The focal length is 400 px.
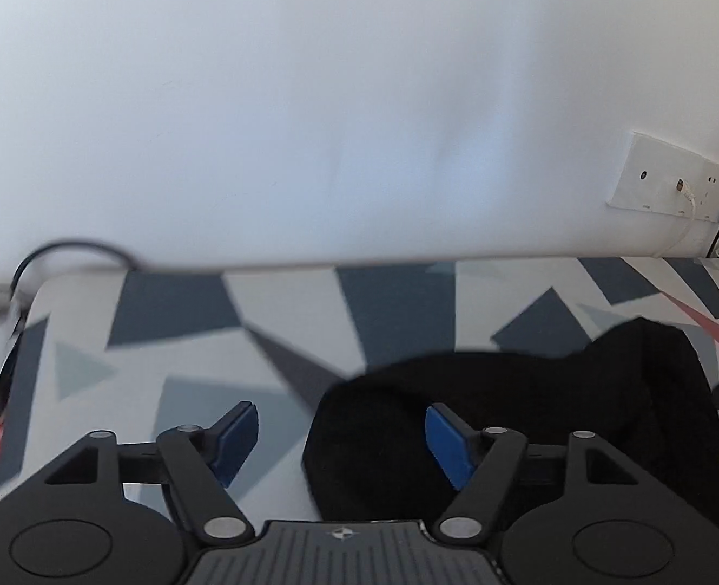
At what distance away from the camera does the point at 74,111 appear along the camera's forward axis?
22.3 cm

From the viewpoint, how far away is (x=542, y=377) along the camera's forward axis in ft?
0.775

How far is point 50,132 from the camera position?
0.225 meters

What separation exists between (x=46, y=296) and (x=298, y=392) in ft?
0.808

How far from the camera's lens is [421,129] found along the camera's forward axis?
287 mm

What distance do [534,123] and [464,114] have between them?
0.211 ft

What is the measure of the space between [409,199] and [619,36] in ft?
0.817

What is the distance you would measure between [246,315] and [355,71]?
192 mm

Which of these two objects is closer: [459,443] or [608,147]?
[459,443]

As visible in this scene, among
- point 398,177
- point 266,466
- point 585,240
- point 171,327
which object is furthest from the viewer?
point 585,240

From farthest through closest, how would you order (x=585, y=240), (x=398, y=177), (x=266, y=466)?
(x=585, y=240) → (x=398, y=177) → (x=266, y=466)

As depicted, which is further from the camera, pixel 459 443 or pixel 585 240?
pixel 585 240

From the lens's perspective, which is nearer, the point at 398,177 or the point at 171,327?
the point at 171,327

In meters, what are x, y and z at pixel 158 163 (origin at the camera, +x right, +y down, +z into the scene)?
(-0.152, -0.101, 0.271)

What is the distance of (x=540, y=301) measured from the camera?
32.9 centimetres

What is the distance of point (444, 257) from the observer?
36.9 cm

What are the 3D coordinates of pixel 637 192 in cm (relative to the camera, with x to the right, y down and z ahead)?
(29.8, -11.0, 34.8)

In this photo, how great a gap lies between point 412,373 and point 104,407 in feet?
0.646

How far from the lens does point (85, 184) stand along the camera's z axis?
26.1 centimetres

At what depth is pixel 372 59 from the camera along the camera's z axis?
0.246m

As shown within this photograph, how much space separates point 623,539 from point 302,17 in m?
0.294

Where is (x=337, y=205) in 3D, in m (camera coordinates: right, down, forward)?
(-0.017, -0.071, 0.322)

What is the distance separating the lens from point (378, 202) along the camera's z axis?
32.6 cm
